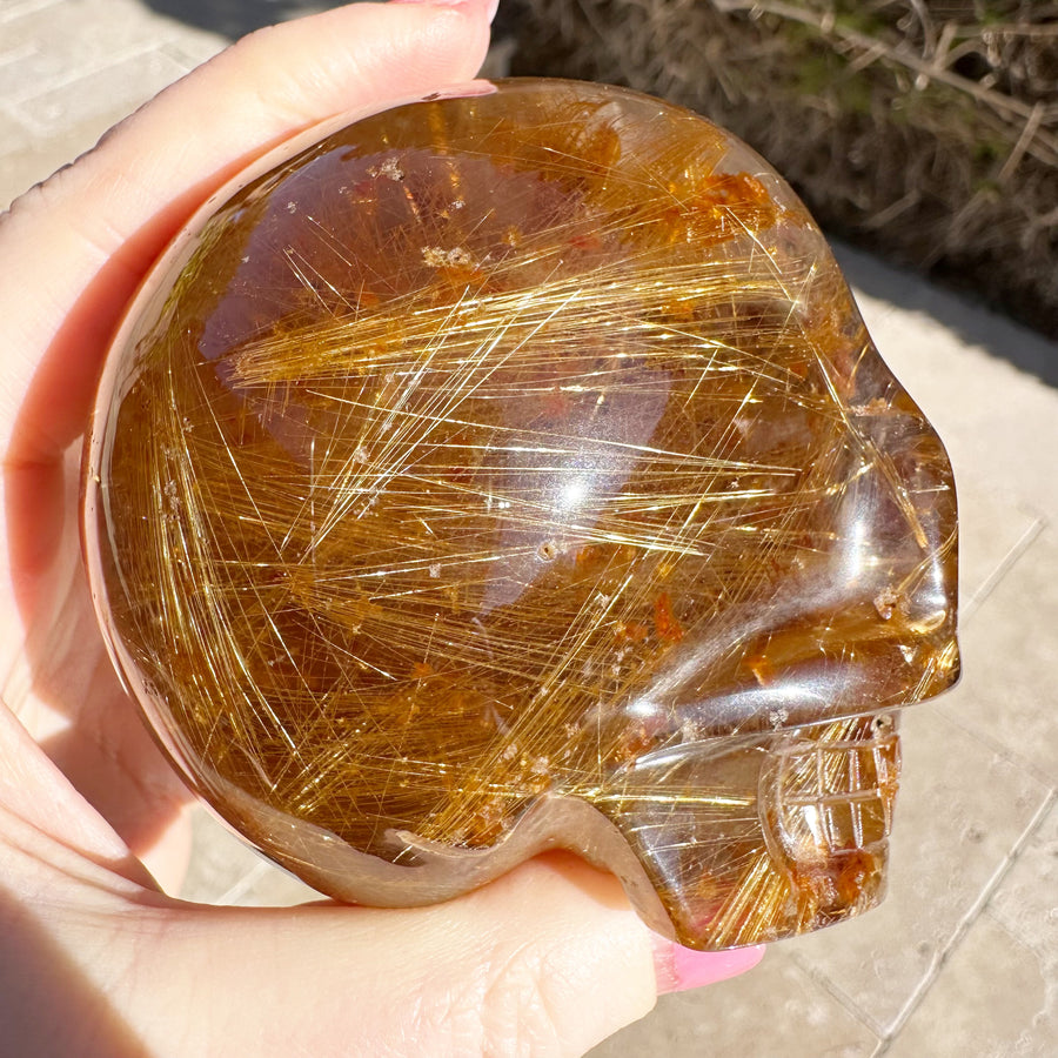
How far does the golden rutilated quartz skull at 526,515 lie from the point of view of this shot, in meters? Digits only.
0.158
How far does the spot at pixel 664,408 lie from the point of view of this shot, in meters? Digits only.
0.159
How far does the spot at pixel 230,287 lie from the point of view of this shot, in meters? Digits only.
0.168
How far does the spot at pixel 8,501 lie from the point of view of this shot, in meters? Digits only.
0.213
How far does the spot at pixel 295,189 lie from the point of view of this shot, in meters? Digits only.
0.173
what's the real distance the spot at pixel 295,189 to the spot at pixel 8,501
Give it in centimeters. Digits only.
6.7
